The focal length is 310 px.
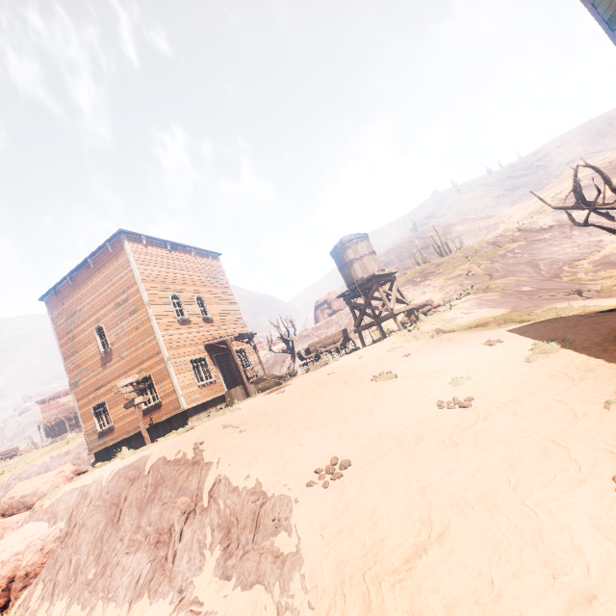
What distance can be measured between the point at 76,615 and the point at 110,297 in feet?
47.7

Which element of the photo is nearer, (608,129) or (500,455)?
(500,455)

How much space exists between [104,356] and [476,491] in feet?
63.2

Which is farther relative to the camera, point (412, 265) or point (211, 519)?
point (412, 265)

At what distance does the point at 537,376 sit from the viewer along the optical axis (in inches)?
257

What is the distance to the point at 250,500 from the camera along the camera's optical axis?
18.5 feet

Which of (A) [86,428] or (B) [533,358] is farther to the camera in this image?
(A) [86,428]

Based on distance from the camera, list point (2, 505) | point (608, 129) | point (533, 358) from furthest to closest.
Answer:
point (608, 129)
point (2, 505)
point (533, 358)

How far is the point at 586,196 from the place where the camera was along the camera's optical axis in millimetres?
40406

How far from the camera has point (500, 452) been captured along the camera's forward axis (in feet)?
14.8

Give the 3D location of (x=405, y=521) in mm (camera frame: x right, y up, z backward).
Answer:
(1242, -2711, -3916)

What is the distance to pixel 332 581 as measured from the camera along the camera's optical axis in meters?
3.56

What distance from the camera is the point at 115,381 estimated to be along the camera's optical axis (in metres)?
17.2

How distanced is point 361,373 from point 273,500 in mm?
7395

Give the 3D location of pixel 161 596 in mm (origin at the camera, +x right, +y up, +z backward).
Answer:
(-2480, -4870, -5203)

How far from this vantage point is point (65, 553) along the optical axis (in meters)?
8.25

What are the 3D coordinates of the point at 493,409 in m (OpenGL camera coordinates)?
(3.51, -1.92, -5.83)

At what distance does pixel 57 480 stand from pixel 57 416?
137ft

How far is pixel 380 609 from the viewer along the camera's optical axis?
3018 millimetres

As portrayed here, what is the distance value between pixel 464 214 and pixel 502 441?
8124cm

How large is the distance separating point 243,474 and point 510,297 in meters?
17.2

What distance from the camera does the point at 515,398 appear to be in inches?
235

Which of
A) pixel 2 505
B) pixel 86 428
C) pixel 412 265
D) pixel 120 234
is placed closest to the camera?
pixel 2 505
